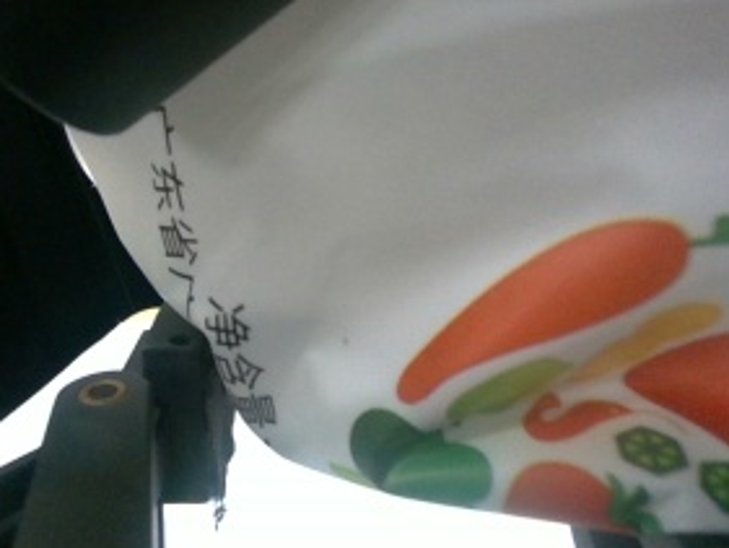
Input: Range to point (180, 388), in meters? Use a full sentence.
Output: Measured from the camera, point (180, 388) is 0.079 m away.
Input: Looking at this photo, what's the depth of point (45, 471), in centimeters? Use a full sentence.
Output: The estimated depth of point (45, 471) from the camera is 5.9 cm.
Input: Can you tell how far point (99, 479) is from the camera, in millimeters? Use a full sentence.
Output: Measured from the camera, point (99, 479) is 59 mm away.
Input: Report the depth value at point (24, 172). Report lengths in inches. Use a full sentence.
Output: The estimated depth of point (24, 172) from the camera is 46.6 in.
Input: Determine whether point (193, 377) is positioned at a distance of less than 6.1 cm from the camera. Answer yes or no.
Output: No
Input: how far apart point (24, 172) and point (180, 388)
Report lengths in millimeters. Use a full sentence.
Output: Point (24, 172) and point (180, 388) sit about 1352 mm from each other.
